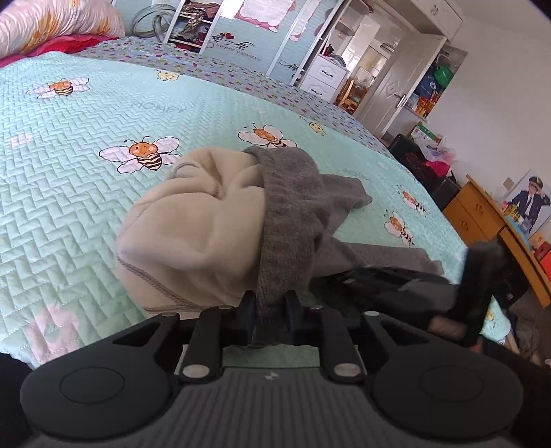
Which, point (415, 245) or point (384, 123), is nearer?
point (415, 245)

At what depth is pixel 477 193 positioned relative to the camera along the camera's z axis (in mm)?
1169

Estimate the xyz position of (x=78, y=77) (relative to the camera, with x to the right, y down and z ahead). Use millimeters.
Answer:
(-512, -417, 437)

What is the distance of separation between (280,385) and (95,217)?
0.267 metres

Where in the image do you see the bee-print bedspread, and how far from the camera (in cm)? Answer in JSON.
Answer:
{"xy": [86, 155], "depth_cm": 28.6}

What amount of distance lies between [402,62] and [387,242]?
307.0cm

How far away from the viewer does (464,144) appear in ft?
5.566

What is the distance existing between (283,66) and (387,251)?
88.84 inches

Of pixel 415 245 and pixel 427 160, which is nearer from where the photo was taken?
pixel 415 245

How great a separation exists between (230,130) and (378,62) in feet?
15.448

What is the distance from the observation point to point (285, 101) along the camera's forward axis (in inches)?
39.74

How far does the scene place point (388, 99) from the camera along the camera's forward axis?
2445 mm

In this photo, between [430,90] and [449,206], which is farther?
[430,90]

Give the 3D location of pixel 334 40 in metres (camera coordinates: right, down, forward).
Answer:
(0.677, -2.079, 2.116)

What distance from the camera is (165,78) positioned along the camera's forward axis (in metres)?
0.626

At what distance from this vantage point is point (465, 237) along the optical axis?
3.998 ft

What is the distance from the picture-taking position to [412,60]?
210.7 centimetres

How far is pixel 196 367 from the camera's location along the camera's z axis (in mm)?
61
